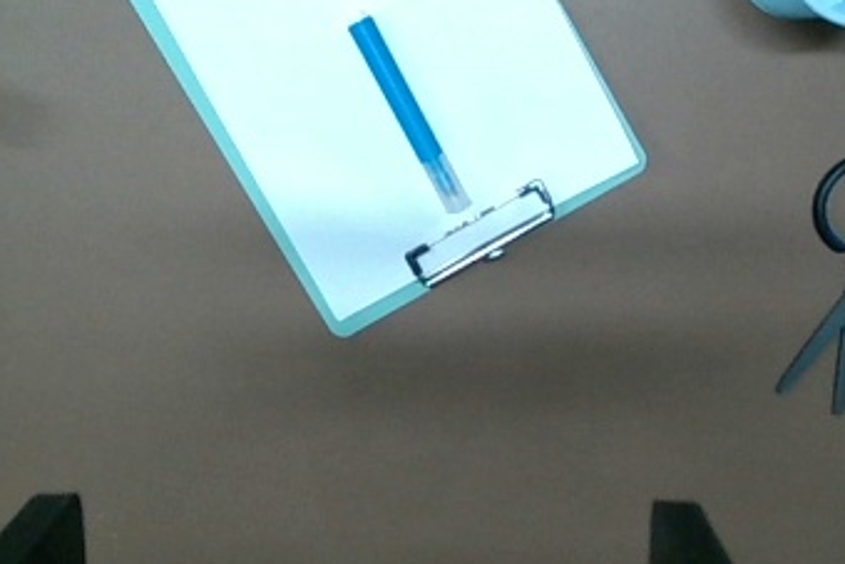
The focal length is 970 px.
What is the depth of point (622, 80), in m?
0.58
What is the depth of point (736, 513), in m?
0.61
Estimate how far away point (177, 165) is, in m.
0.59
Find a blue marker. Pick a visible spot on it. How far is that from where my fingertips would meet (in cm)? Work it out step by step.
Where the fingertips would meet: at (377, 525), depth ≈ 16.4 cm
Blue marker: at (366, 33), depth ≈ 56.6 cm
Forward = object depth - fingertip depth = 56.6 - 16.4 = 40.2 cm
Right of the fingertips ≈ -3.3 cm
Down from the fingertips ≈ -14.3 cm
Total distance = √(forward² + right² + down²) = √(40.2² + (-3.3)² + (-14.3)²) = 42.8 cm
